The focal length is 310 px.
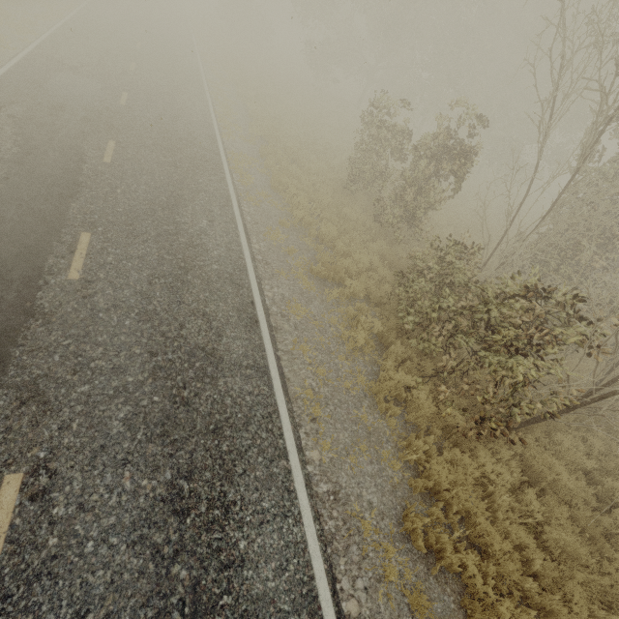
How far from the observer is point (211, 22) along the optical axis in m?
35.0

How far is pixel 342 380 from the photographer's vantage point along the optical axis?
691 cm

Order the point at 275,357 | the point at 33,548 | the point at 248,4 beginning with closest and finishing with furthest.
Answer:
the point at 33,548, the point at 275,357, the point at 248,4

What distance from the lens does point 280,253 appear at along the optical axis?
9.41m

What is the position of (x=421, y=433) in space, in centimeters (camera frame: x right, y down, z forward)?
(231, 257, 640)

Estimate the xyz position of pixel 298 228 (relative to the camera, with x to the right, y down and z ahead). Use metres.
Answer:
(-0.39, -2.83, 10.84)

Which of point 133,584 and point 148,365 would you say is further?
point 148,365

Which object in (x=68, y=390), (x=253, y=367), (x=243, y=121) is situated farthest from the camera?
(x=243, y=121)

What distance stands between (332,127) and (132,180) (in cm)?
1692

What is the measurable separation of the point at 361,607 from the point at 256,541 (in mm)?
1725

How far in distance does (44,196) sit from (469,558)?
437 inches

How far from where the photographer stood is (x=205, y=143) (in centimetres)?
1248

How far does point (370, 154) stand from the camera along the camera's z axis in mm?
13297

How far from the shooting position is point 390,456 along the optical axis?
6.02m

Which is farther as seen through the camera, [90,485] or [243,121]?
[243,121]

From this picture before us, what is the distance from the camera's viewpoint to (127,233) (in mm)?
7277

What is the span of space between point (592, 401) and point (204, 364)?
750cm

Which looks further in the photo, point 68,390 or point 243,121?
point 243,121

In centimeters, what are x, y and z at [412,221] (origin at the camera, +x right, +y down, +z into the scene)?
(388, -330, 1166)

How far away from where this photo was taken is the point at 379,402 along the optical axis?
673cm

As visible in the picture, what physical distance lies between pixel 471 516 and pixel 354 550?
2.17 meters

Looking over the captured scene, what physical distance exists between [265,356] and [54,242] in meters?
4.92
